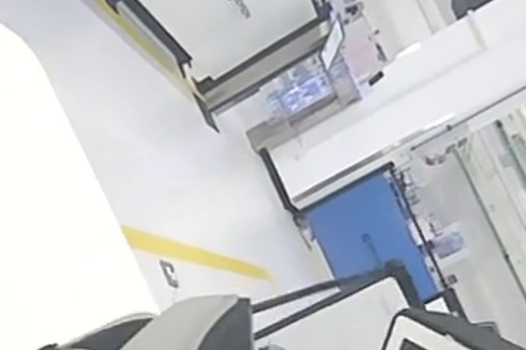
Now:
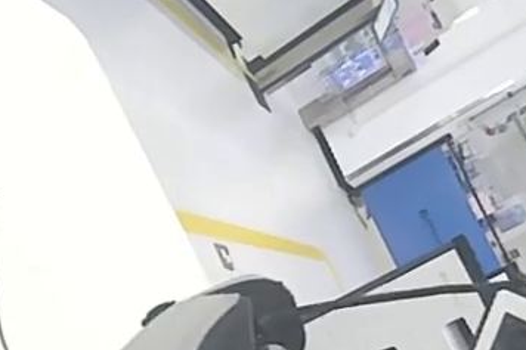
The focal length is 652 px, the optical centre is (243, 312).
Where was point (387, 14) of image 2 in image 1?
[334, 43]
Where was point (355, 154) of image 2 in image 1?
[301, 177]
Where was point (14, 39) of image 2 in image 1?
out of view
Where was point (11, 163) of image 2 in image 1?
out of view
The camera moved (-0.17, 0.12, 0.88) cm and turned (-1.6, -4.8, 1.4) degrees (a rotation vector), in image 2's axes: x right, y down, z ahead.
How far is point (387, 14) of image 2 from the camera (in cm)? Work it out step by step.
Same point in image 1: (334, 43)
Lens distortion: small
Corrected for the turn = (334, 43) rotated by (1.6, 4.8, -1.4) degrees = (385, 14)
Parallax in x = 385 − 387 = -2 px, too small to triangulate
Depth ≈ 296.8 cm
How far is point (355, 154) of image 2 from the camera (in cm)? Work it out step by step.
Same point in image 1: (301, 177)
Lens distortion: small
Corrected for the turn = (301, 177) rotated by (1.6, 4.8, -1.4) degrees = (354, 154)
Parallax in x = 354 − 355 = -1 px, too small to triangulate
Depth ≈ 305.7 cm
